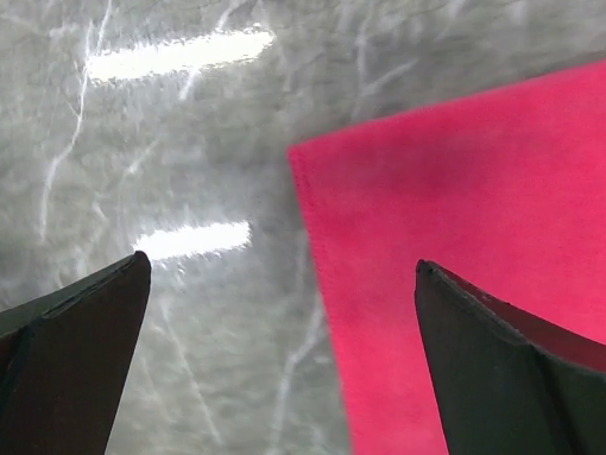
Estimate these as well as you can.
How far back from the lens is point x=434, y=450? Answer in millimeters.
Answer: 276 mm
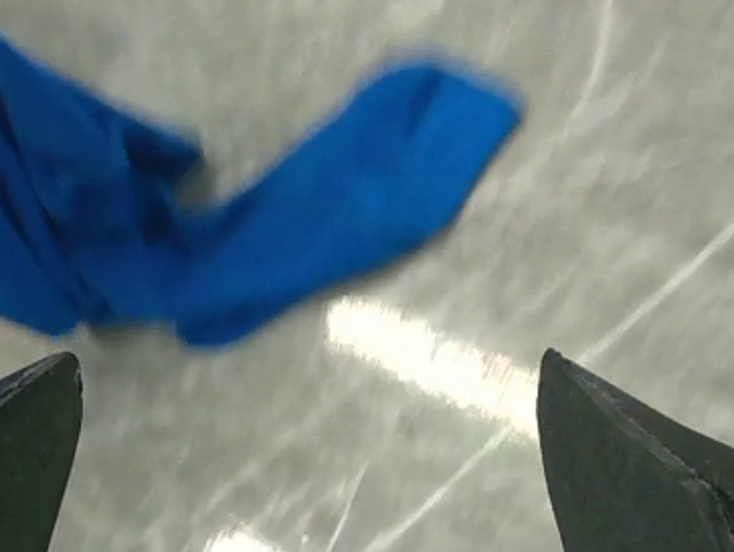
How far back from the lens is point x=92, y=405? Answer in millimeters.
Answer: 512 mm
